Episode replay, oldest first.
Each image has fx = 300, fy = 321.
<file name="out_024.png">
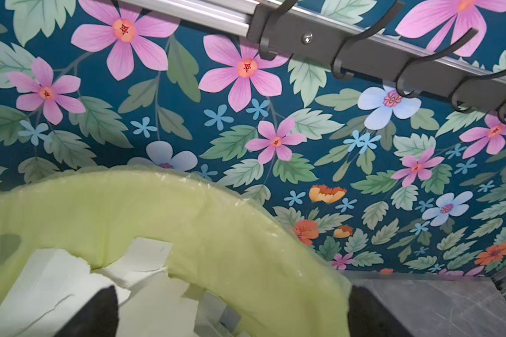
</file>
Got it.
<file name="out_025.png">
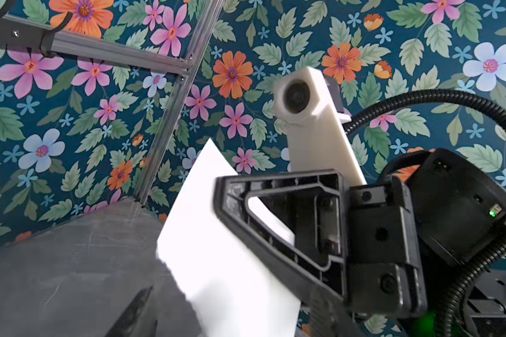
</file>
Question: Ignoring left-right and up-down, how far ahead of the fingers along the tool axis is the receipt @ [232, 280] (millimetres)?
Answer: about 27 mm

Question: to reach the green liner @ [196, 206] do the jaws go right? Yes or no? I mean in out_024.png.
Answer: no

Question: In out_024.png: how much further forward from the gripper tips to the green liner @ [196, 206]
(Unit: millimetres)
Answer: about 116 mm

